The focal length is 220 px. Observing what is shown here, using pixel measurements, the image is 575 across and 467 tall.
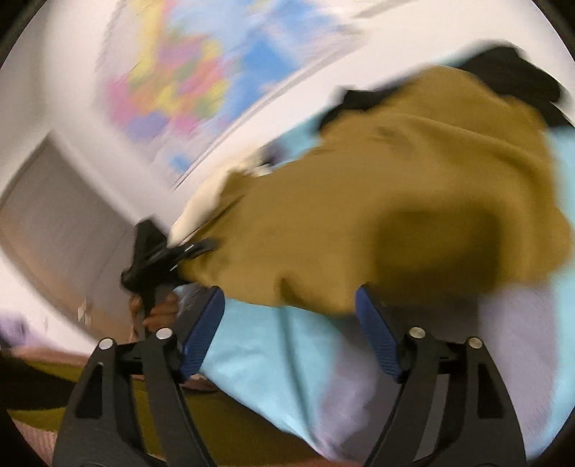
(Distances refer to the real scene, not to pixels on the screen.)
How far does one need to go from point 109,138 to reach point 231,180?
0.854 m

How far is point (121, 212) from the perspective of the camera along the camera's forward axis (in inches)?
50.77

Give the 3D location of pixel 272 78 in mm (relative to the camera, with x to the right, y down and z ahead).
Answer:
(-39, -357, 423)

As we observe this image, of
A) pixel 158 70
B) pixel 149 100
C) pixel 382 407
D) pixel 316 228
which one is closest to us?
pixel 382 407

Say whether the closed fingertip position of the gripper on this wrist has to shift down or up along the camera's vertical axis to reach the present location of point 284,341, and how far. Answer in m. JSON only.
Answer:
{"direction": "down", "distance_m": 0.063}

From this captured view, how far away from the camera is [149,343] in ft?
0.206

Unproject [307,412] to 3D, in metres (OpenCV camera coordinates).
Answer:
(0.013, 0.131, 0.122)

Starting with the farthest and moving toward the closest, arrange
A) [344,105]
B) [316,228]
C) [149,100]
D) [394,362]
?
[149,100]
[344,105]
[316,228]
[394,362]

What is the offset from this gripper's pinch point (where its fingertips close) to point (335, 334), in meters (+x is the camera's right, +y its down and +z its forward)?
(0.035, 0.044, 0.029)

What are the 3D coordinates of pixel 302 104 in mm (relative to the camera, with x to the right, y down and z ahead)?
(34, -312, 475)

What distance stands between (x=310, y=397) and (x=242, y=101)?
605 mm

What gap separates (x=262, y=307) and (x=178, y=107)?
64.7 cm

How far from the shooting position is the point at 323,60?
0.358 metres

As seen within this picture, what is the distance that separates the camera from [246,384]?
0.564 feet

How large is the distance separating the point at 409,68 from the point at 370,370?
49.6cm

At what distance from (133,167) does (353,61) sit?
3.419 ft

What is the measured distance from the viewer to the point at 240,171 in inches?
18.94

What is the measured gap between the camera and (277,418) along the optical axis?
130mm

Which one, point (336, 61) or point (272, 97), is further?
point (272, 97)

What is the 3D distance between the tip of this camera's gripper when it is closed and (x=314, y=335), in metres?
0.067

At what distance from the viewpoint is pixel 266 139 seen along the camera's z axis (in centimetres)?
58.6

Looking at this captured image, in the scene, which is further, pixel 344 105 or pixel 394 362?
pixel 344 105

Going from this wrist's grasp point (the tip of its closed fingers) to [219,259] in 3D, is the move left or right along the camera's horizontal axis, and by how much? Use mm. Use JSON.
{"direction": "left", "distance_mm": 73}

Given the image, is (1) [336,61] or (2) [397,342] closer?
(2) [397,342]

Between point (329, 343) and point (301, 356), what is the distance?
0.027m

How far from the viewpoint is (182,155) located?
0.723 m

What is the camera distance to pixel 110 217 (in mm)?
1226
